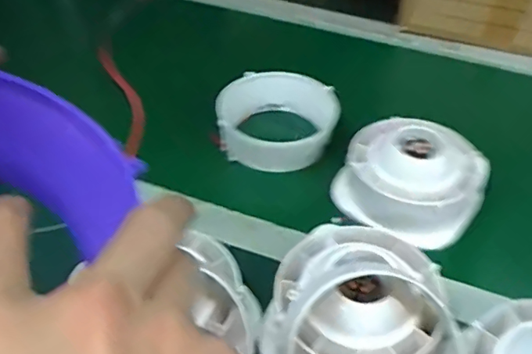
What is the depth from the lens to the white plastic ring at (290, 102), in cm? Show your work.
Edges: (215, 114), (341, 114)
True size across the view ≈ 14.6 cm
Size in pixels = 341 - 215 = 126 px
Focal length ≈ 540 px
Distance = focal length · true size / size in pixels = 540 · 14.6 / 126 = 62.6 cm
